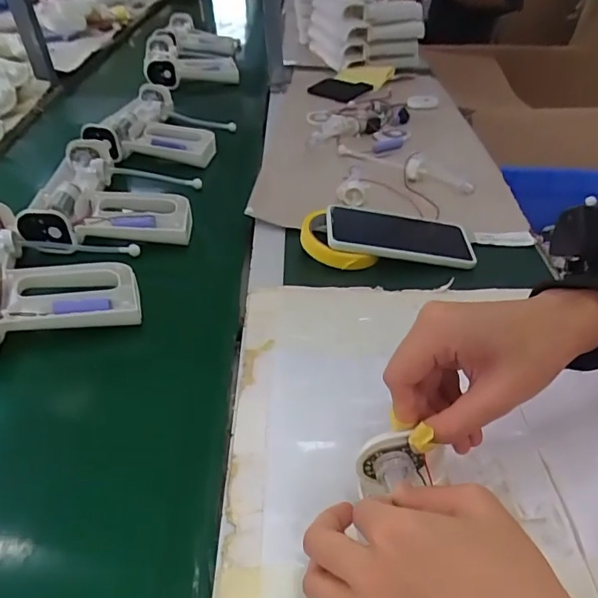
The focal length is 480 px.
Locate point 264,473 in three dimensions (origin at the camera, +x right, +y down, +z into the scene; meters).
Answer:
(-0.024, 0.127, 0.335)

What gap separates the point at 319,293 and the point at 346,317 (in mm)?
47

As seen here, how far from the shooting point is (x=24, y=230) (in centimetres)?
58.3

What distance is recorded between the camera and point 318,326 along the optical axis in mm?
461

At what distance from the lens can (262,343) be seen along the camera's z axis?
0.445 meters

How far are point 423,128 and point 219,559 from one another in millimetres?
793

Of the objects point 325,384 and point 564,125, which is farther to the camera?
point 564,125

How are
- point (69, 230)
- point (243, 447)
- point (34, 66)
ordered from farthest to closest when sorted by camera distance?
point (34, 66) > point (69, 230) > point (243, 447)

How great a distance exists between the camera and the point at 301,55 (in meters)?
1.327

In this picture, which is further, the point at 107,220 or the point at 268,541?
the point at 107,220

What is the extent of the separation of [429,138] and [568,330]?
2.106 ft

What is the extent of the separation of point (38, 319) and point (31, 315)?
0.045 ft

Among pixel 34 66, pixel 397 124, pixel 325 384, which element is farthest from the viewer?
pixel 34 66

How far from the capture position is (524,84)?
1459 millimetres

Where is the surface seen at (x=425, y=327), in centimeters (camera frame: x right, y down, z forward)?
(6.9, 1.6, 25.6)

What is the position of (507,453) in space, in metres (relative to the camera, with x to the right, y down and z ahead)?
(0.159, 0.118, 0.343)

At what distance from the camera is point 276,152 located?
30.62 inches

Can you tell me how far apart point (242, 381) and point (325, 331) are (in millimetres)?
94

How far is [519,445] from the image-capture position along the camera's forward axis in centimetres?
34.7

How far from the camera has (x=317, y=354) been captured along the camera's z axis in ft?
1.423

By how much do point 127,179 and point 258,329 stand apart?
1.330ft

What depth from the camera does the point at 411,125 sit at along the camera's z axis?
2.853 ft

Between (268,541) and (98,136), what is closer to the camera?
(268,541)
